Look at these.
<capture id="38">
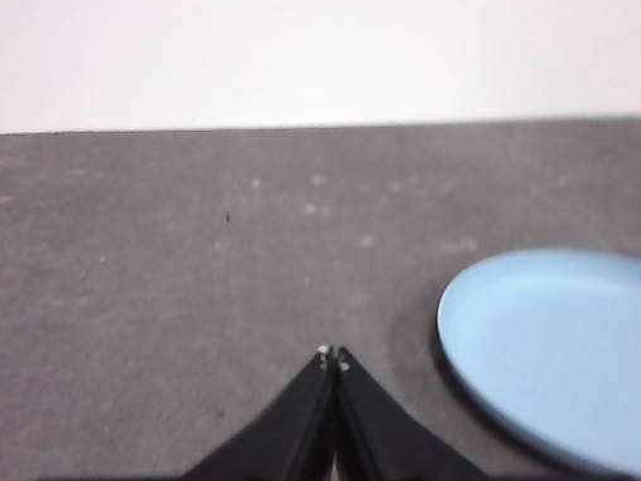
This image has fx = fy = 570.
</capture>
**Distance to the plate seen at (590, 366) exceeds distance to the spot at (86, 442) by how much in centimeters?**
About 5.1 cm

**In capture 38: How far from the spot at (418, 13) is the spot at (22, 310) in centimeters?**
About 57.5 cm

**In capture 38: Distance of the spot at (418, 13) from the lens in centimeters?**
About 72.9 cm

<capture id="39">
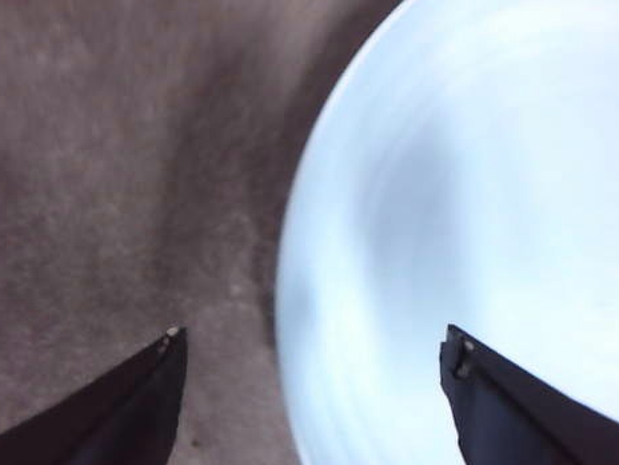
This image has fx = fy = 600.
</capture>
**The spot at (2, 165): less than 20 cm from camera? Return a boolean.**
True

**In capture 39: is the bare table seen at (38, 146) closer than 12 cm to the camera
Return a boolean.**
False

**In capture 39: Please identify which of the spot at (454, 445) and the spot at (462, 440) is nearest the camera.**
The spot at (462, 440)

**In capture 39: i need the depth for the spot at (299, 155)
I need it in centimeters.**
About 16.3 cm

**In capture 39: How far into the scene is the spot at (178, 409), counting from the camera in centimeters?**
About 12.5 cm

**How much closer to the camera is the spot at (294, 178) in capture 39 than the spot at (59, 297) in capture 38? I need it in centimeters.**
23.6 cm

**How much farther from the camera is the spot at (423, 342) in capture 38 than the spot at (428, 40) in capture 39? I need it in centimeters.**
21.0 cm

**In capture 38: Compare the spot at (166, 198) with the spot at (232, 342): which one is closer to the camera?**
The spot at (232, 342)

